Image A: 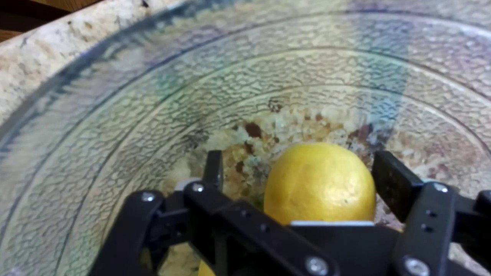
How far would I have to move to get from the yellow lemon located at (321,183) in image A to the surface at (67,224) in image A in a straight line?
~11.5cm
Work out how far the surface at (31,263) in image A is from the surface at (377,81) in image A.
~17.0cm
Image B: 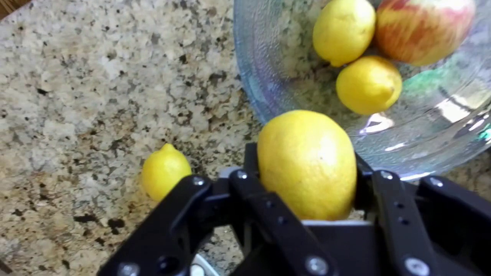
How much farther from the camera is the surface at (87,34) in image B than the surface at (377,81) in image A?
18.0cm
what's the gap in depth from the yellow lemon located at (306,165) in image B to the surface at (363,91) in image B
~14.5cm
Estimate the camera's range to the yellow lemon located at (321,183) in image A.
~12.7cm
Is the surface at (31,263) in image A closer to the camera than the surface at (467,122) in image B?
Yes
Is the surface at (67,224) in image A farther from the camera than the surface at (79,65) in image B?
No
